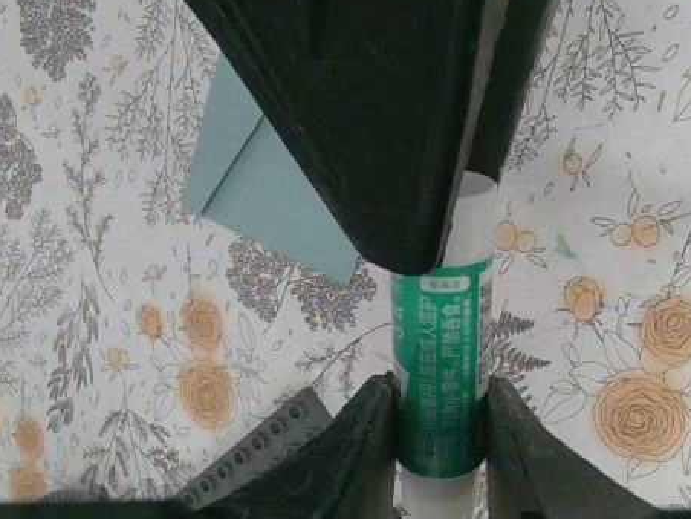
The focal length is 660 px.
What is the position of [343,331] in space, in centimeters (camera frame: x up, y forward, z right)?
(-3.7, 33.7, 0.0)

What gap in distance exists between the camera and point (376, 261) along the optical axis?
105 millimetres

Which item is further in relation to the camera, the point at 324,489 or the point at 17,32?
the point at 17,32

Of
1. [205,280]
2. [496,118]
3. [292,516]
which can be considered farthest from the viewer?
[205,280]

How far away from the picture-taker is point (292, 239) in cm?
34.7

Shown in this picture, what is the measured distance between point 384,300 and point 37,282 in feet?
0.807

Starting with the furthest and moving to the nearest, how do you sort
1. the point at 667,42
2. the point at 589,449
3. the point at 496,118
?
the point at 589,449 > the point at 667,42 > the point at 496,118

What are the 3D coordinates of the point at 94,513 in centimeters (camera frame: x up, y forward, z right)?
(-1.3, 3.5, -1.3)

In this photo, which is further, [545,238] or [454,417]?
[545,238]

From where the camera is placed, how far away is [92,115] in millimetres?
411

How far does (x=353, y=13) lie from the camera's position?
0.086m

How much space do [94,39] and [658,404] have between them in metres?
0.359

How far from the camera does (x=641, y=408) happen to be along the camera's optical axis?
0.865ft

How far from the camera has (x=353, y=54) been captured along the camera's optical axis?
0.289 feet

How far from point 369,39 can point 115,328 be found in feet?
1.203

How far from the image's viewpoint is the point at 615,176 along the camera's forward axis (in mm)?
264

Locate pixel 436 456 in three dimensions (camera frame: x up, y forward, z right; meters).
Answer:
(-0.040, 0.129, 0.018)

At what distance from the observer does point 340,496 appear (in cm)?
7.8

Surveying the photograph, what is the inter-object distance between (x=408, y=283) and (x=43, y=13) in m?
0.387

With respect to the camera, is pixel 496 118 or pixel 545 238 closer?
pixel 496 118

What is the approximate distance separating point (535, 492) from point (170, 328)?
13.50 inches

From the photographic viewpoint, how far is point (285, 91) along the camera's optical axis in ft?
0.312

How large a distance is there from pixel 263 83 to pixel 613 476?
0.249 metres
